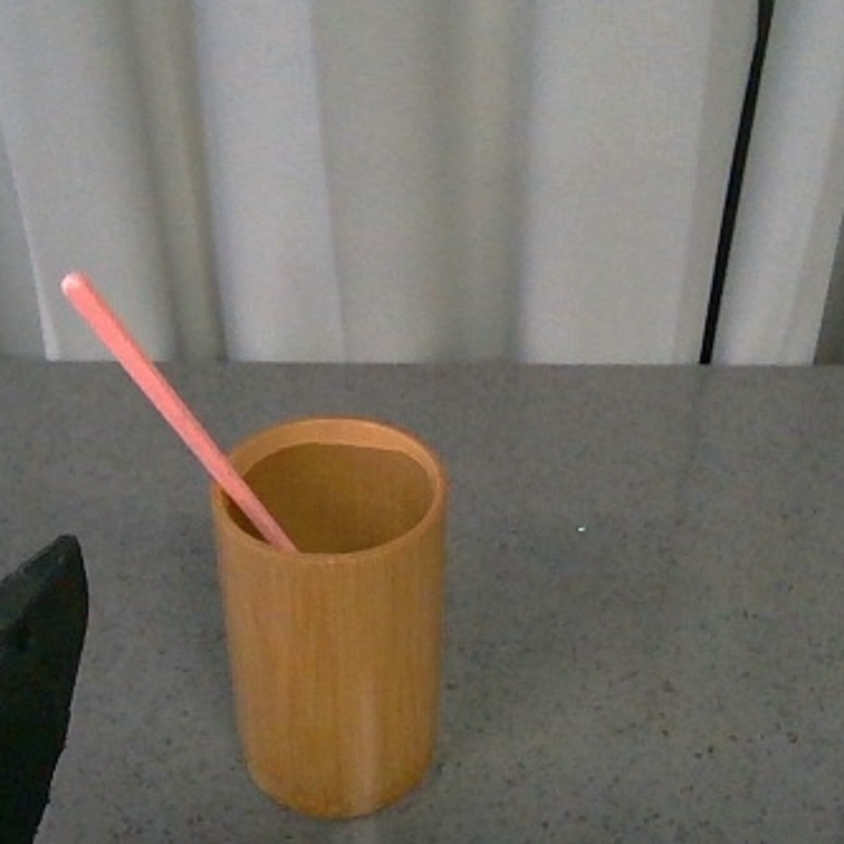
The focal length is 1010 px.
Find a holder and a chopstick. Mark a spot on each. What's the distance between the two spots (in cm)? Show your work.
Holder: at (332, 615), depth ≈ 32.1 cm
Chopstick: at (170, 405), depth ≈ 32.1 cm
Difference across the image ≈ 8.5 cm
Depth difference = 32.1 - 32.1 = 0.0 cm
Distance = √(difference across the image² + depth difference²) = √(8.5² + 0.0²) = 8.5 cm
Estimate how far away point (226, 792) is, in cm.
38.6
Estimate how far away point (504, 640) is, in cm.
45.2
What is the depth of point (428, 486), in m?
0.351
